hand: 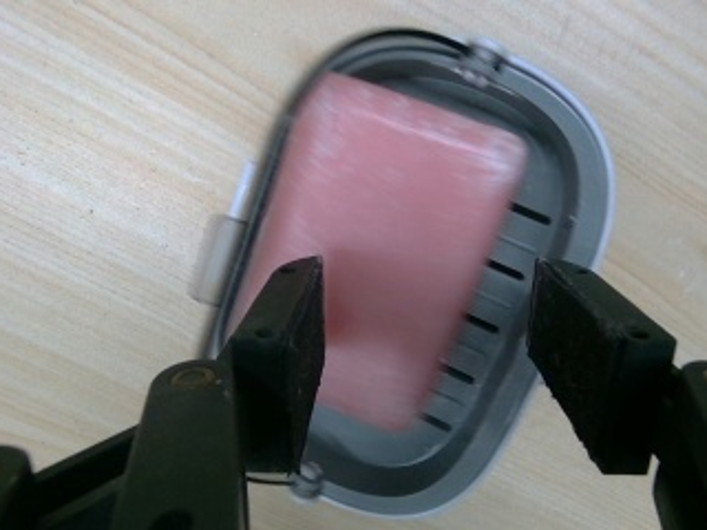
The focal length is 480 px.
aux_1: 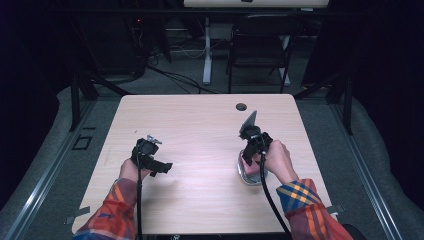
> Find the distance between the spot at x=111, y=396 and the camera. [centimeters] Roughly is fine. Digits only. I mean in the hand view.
19
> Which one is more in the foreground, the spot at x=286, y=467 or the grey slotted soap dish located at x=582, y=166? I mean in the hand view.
spot at x=286, y=467
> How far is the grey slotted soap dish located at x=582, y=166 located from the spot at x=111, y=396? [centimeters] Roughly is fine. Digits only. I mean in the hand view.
19
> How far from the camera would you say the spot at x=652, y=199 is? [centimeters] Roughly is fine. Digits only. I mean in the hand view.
16
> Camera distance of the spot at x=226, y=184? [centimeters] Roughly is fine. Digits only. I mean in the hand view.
17
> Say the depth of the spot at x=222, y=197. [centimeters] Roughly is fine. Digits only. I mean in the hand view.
17
